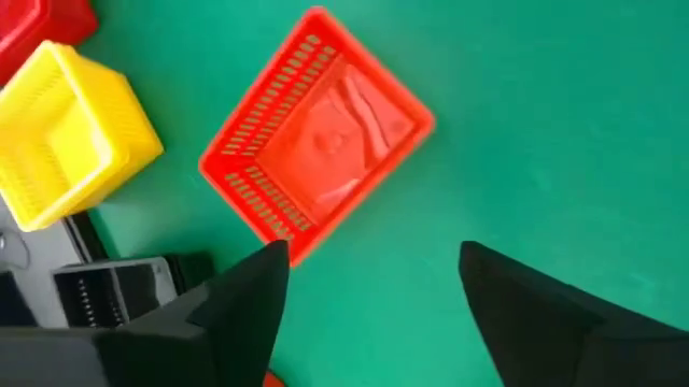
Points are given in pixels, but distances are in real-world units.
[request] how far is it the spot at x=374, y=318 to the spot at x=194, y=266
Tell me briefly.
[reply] It's about 185 millimeters.
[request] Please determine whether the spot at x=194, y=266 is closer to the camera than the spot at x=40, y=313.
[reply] yes
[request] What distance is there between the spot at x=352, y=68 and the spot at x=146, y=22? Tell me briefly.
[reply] Just about 222 millimeters.
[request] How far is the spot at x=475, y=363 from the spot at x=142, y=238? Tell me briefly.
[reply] About 359 millimeters, straight-line.
